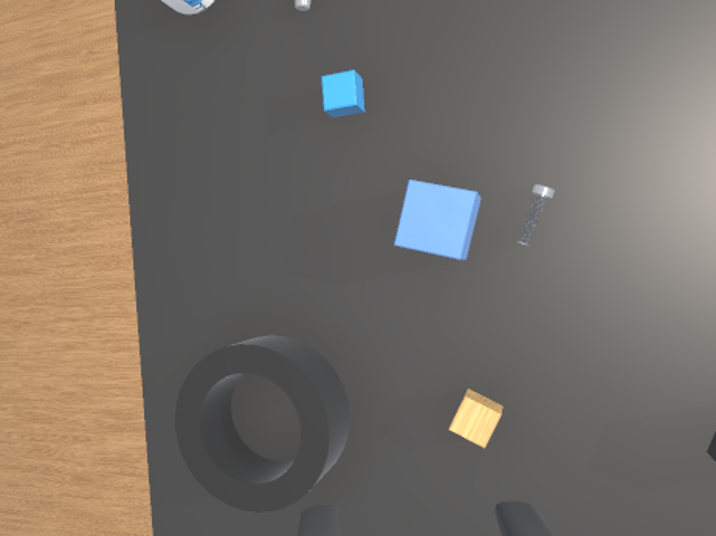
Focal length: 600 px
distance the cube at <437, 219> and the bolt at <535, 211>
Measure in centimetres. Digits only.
6.4
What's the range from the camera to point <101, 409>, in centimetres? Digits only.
142.4
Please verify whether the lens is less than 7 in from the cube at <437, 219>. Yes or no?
no
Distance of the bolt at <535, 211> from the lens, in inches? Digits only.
15.1
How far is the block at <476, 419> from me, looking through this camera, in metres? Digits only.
0.379
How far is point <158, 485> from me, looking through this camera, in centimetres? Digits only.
47.0
